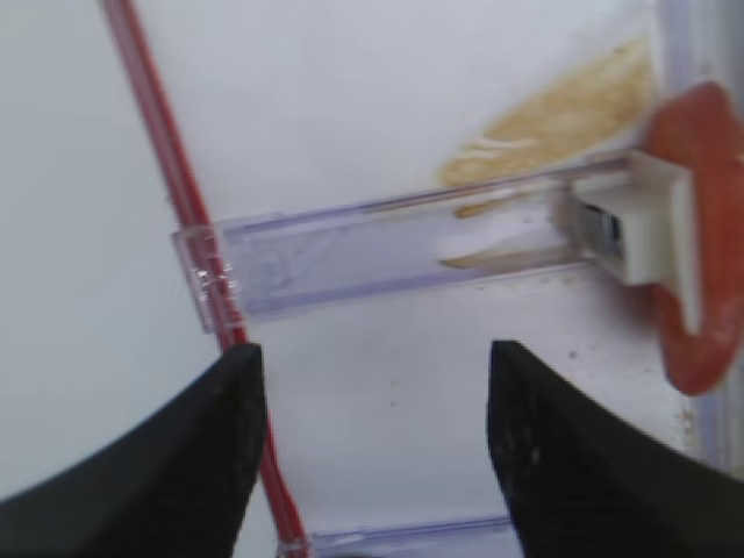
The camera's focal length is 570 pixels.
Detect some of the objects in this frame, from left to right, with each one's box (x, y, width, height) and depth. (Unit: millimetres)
red rod: [101, 0, 204, 543]; 183 mm
clear plastic strip: [177, 157, 451, 162]; 204 mm
white plastic block: [573, 151, 130, 183]; 149 mm
red oval object: [645, 83, 99, 312]; 145 mm

